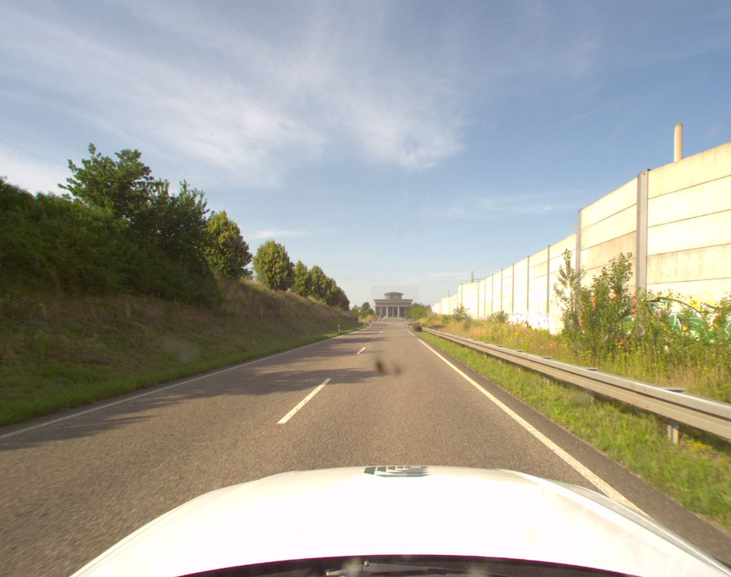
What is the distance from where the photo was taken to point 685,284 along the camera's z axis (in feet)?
39.4

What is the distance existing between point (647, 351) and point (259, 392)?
9.70m

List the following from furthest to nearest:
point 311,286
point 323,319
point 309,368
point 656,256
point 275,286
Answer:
point 311,286
point 323,319
point 275,286
point 656,256
point 309,368

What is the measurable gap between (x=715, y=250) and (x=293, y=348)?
18.1 meters

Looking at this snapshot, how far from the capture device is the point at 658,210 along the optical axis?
1307 centimetres

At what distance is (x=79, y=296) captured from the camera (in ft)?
52.7

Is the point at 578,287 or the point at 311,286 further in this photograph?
the point at 311,286

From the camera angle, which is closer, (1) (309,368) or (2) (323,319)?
(1) (309,368)

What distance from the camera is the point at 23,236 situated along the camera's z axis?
13016mm

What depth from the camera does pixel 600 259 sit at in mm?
16542

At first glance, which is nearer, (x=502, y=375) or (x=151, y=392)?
(x=151, y=392)

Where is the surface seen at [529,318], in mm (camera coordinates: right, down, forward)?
(14265, 2595, 32529)

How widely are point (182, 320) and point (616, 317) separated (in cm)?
1942

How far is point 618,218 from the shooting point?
15.2 m

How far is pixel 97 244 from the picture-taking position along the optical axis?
56.6 feet

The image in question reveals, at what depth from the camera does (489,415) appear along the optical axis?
5.92 m

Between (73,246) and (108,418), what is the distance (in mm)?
12057

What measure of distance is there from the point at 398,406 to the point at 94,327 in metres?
13.0

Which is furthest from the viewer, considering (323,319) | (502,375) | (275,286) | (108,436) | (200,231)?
(323,319)

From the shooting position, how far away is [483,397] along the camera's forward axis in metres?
7.15

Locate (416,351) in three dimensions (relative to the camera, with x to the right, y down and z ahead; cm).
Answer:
(247, 301, 1830)

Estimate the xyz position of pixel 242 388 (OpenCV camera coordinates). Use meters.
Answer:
(-2.72, 2.23, 8.71)

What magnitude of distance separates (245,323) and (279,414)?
22.4 m
